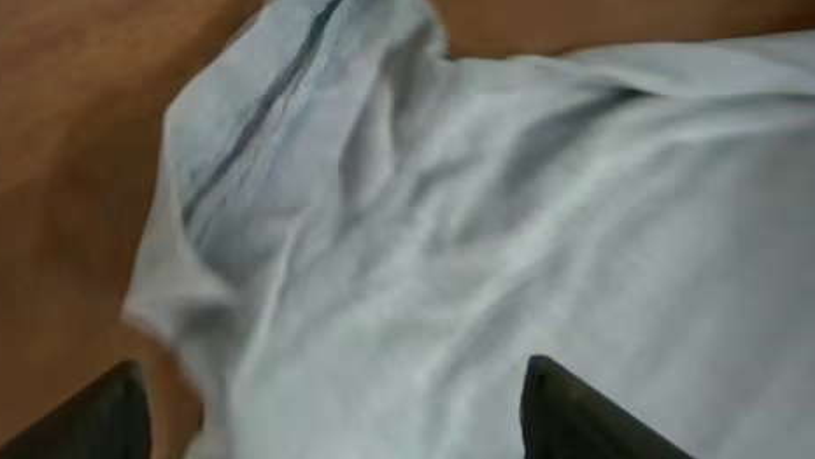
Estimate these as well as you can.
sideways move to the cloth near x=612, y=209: Right by 8.9 cm.
